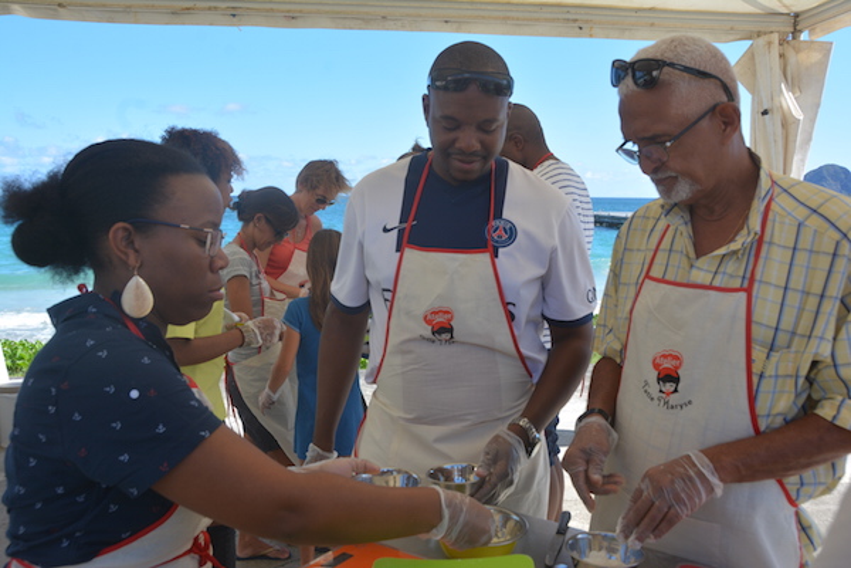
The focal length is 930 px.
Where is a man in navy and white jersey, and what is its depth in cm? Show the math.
Pixel: (461, 297)
Opposite edges: (470, 41), (478, 497)
Size in pixels = sqrt((478 - 470)**2 + (497 - 41)**2) = 456 px
True size ~ 79.2 cm
Depth = focal length * true size / size in pixels = 930 * 79.2 / 456 = 161.5 cm
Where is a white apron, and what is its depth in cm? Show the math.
Pixel: (450, 369)
Opposite edges: (427, 165), (504, 506)
Size in pixels = sqrt((504 - 427)**2 + (506 - 165)**2) = 350 px
True size ~ 60.3 cm
Depth = focal length * true size / size in pixels = 930 * 60.3 / 350 = 160.2 cm
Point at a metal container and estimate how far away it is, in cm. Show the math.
Pixel: (501, 536)
Opposite edges: (450, 557), (525, 520)
Size in pixels = sqrt((525 - 450)**2 + (557 - 520)**2) = 84 px
True size ~ 12.6 cm
Depth = focal length * true size / size in pixels = 930 * 12.6 / 84 = 139.5 cm
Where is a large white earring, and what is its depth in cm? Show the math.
Pixel: (136, 297)
Opposite edges: (136, 267), (138, 318)
Size in pixels = sqrt((138 - 136)**2 + (318 - 267)**2) = 51 px
True size ~ 6.6 cm
Depth = focal length * true size / size in pixels = 930 * 6.6 / 51 = 120.4 cm
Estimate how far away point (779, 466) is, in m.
1.306
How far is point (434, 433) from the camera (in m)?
1.599
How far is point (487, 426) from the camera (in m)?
1.617
